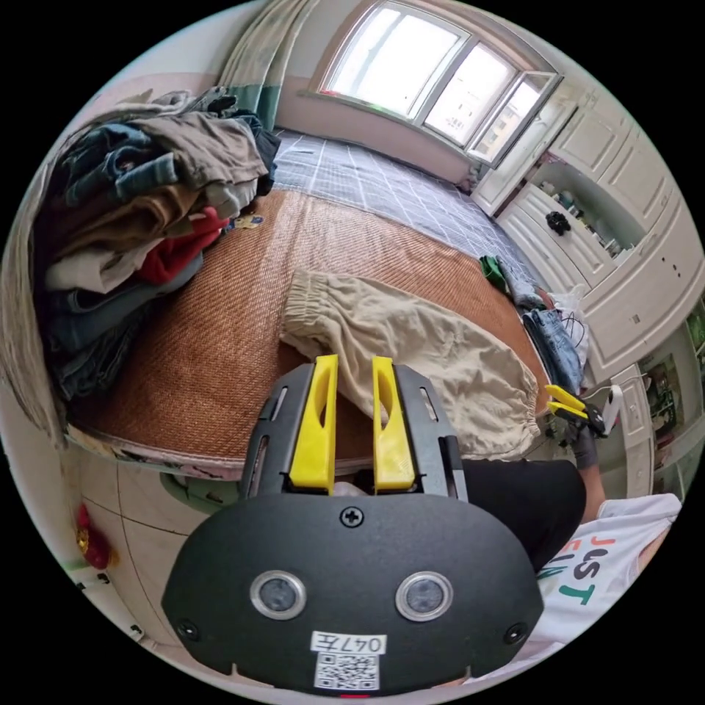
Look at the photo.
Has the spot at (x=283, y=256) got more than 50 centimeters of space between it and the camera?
yes

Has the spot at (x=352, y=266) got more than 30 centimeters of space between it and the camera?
yes

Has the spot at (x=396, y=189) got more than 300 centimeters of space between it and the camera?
no

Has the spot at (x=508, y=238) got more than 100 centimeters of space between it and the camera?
yes

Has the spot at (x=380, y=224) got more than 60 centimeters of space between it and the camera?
yes

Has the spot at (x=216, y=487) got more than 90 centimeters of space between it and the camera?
no

